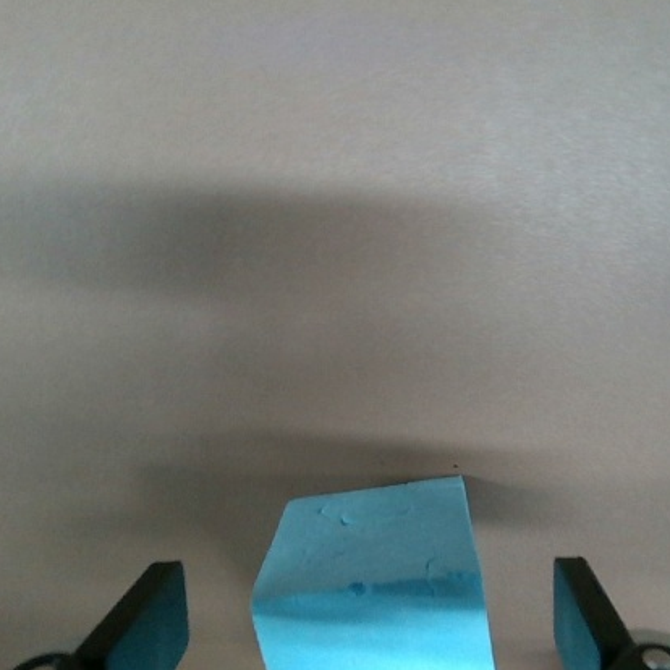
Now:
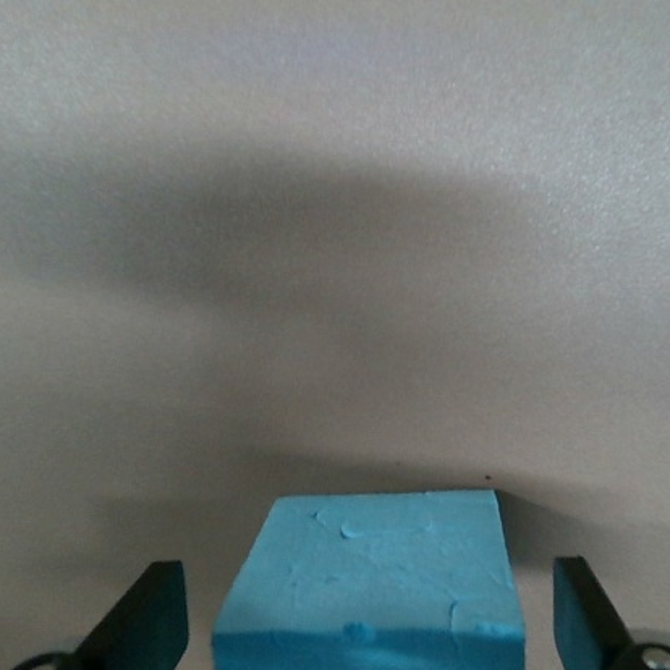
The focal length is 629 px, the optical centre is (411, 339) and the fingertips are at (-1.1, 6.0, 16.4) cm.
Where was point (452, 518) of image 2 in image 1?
[428, 501]
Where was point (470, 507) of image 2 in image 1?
[442, 491]
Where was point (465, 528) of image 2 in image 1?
[438, 508]
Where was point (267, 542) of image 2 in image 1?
[285, 533]
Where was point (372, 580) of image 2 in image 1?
[368, 552]
